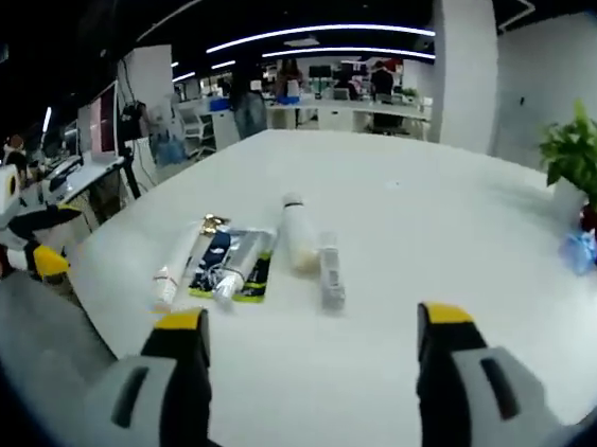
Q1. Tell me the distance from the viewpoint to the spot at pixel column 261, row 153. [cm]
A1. 79.8

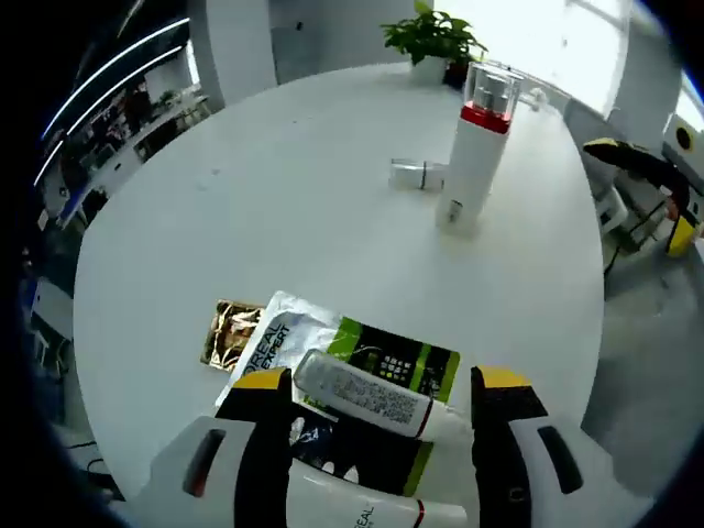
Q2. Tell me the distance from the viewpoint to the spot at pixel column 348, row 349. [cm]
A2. 16.6

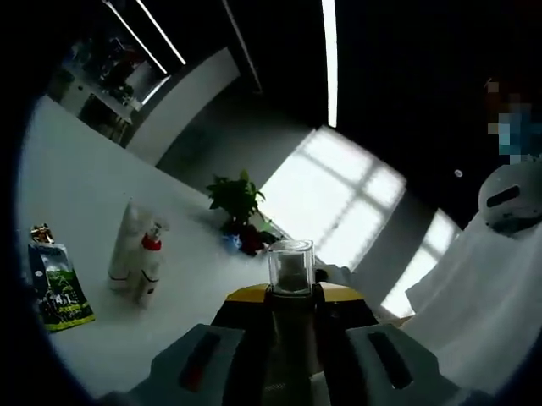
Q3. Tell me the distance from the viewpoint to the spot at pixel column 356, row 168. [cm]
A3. 248.2

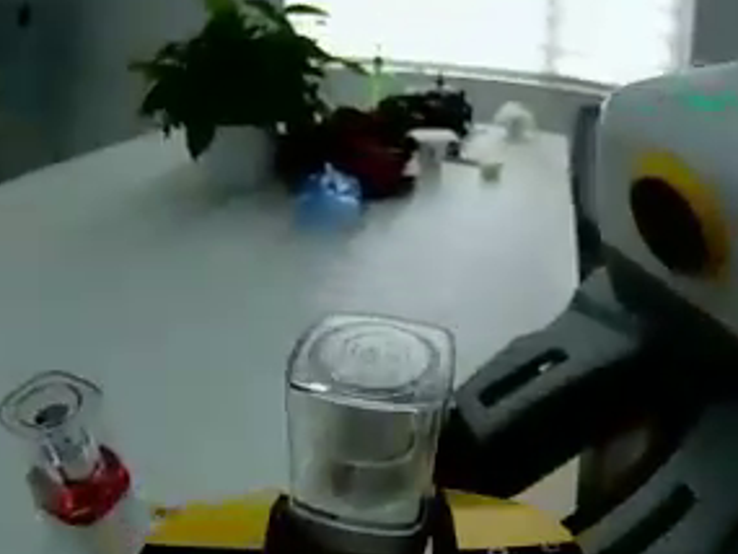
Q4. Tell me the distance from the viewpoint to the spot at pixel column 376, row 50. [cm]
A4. 218.2

